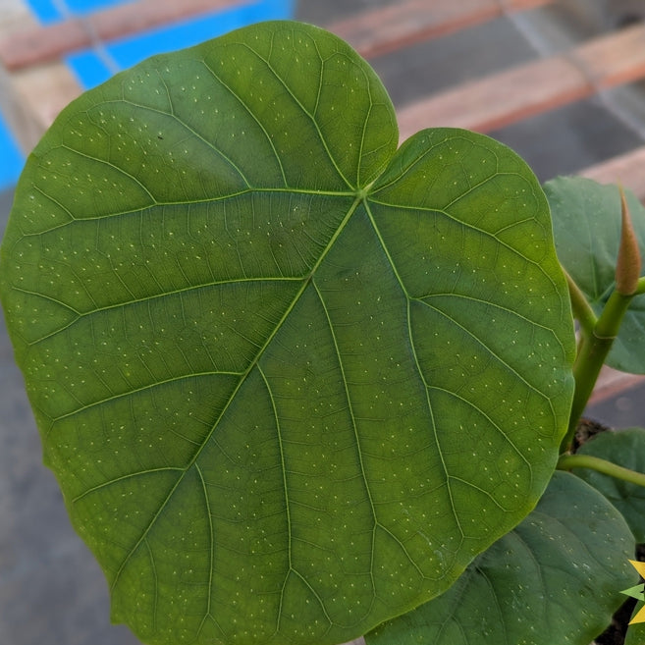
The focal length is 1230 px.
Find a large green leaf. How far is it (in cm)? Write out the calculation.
Location: (280, 342)
Opposite edges: (191, 52), (373, 626)
Size in pixels = √((373 − 191)² + (626 − 52)²) = 602 px
Real size ≈ 21.4 cm
Distance from the camera = focal length × real size ÷ size in pixels = 1230 × 21.4 ÷ 602 = 43.7 cm
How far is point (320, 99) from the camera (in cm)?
43.8
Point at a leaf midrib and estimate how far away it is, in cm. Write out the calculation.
Location: (237, 388)
Opposite edges: (110, 588), (360, 196)
Size in pixels = √((360 − 110)² + (588 − 196)²) = 465 px
Real size ≈ 16.5 cm
Distance from the camera = focal length × real size ÷ size in pixels = 1230 × 16.5 ÷ 465 = 43.6 cm
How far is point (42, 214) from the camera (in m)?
0.43
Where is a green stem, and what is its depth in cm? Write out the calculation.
Location: (594, 358)
Opposite edges: (561, 451), (618, 294)
Size in pixels = √((618 − 561)² + (451 − 294)²) = 167 px
Real size ≈ 7.0 cm
Distance from the camera = focal length × real size ÷ size in pixels = 1230 × 7.0 ÷ 167 = 51.6 cm
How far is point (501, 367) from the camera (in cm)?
43.0
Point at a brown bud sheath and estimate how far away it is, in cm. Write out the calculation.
Location: (627, 253)
Opposite edges: (619, 185), (628, 294)
Size in pixels = √((628 − 619)² + (294 − 185)²) = 109 px
Real size ≈ 4.2 cm
Distance from the camera = focal length × real size ÷ size in pixels = 1230 × 4.2 ÷ 109 = 47.4 cm
